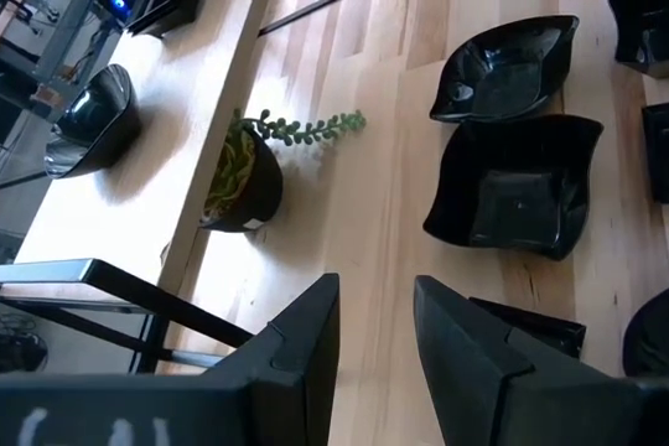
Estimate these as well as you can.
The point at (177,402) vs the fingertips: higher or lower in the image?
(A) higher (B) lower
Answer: (B)
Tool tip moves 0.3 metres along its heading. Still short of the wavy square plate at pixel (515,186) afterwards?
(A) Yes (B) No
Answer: (B)
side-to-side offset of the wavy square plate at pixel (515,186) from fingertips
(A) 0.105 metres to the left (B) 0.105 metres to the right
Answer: (B)
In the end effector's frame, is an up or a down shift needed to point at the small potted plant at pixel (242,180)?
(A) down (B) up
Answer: (A)
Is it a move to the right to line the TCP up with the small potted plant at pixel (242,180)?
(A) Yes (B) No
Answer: (B)
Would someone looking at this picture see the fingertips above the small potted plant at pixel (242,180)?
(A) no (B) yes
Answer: (A)
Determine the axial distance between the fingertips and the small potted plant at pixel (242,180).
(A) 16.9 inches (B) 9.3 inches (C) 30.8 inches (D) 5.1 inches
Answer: (B)
